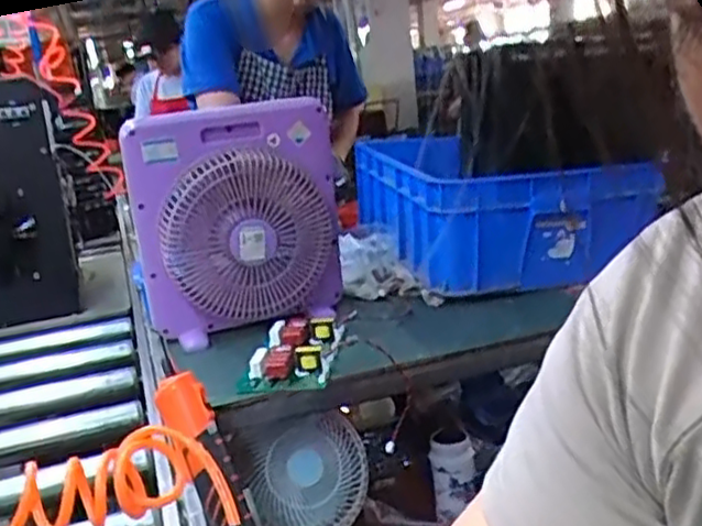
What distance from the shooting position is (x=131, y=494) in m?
0.600

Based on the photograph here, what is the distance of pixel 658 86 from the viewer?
3.996ft

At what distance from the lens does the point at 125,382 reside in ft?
3.753

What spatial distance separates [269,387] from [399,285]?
367mm

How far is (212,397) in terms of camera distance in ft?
2.985

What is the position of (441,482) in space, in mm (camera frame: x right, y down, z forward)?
(151, 364, 1230)

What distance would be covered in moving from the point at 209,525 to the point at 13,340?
0.783 meters

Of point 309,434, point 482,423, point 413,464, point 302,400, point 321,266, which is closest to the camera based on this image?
point 302,400

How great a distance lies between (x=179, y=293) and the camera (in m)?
1.099

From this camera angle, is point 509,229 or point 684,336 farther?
point 509,229

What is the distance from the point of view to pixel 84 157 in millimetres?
1812

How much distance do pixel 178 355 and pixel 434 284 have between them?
0.421 metres

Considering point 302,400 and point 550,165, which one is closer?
point 302,400

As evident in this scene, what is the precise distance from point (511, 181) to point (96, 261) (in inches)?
43.04

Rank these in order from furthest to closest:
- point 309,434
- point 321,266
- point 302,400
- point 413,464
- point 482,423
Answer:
point 482,423, point 413,464, point 321,266, point 309,434, point 302,400

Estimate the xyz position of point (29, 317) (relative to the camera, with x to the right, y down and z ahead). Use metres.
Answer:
(-0.593, 0.100, 1.364)

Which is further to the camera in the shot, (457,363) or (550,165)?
(550,165)

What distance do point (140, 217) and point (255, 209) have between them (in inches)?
6.48

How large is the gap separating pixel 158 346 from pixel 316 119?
0.441 m

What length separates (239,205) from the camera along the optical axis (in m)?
1.065

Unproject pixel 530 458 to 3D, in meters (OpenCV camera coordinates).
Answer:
(0.071, 0.077, 0.292)

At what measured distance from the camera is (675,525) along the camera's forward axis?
9.94 inches

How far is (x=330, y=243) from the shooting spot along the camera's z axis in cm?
117.3
